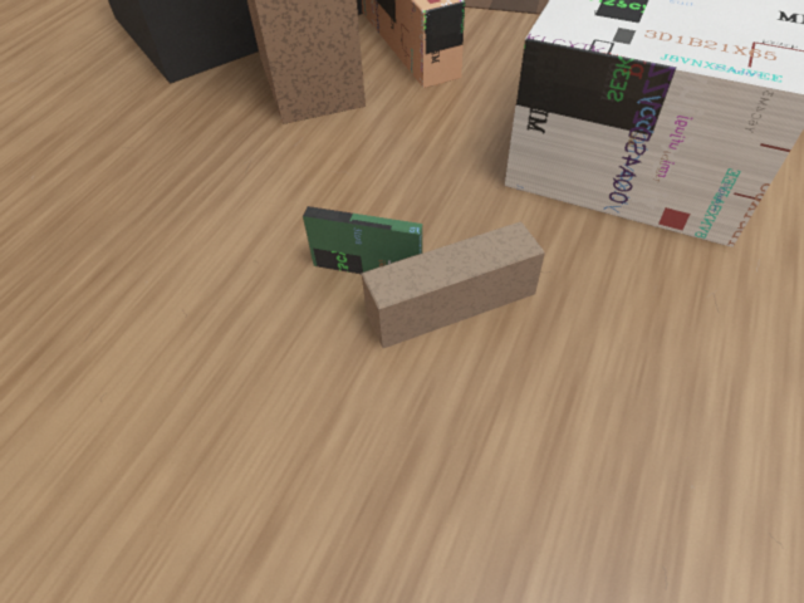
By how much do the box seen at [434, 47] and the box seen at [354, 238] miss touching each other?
17.4 cm
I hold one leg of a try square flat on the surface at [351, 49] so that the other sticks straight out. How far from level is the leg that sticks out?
0 deg
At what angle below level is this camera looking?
52 deg
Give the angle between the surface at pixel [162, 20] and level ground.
90 deg
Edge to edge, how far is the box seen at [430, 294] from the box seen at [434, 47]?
17.9 cm
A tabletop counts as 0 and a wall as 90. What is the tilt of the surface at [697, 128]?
90 deg
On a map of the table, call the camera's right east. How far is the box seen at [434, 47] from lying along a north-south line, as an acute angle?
21 deg
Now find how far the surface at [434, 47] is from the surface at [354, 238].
18.7 cm
